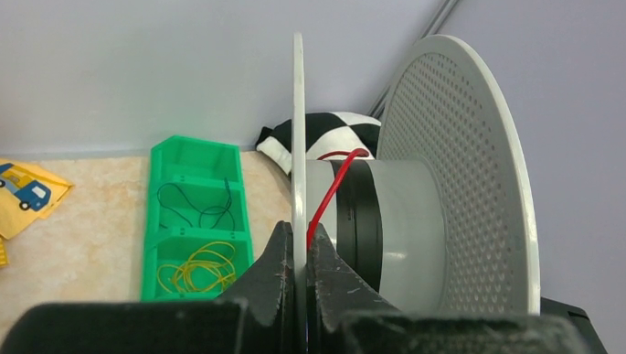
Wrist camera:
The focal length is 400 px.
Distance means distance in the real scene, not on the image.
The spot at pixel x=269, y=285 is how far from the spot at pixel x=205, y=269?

681 millimeters

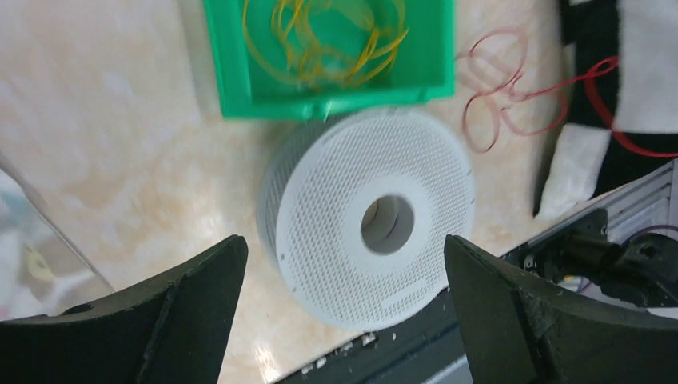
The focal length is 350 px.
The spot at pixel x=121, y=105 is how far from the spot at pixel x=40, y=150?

61 millimeters

